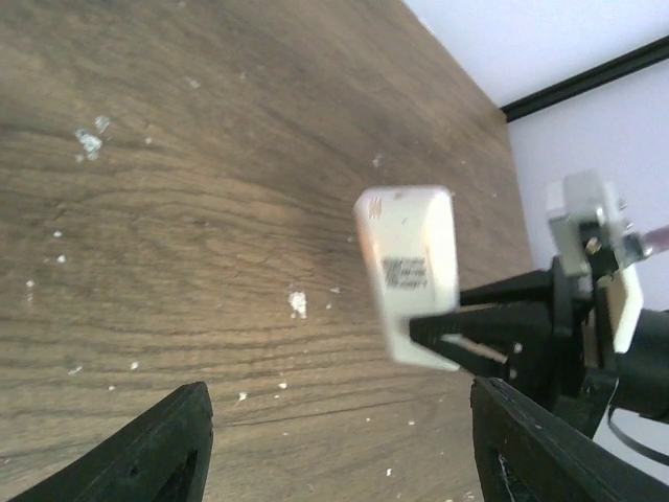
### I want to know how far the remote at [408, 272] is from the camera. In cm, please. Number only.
24.0

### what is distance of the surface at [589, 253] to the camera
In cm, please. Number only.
18.1

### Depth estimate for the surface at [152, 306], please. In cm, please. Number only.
21.7

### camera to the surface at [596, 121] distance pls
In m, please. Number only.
0.789

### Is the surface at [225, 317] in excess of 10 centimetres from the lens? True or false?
true

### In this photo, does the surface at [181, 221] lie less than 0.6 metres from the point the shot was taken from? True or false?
true

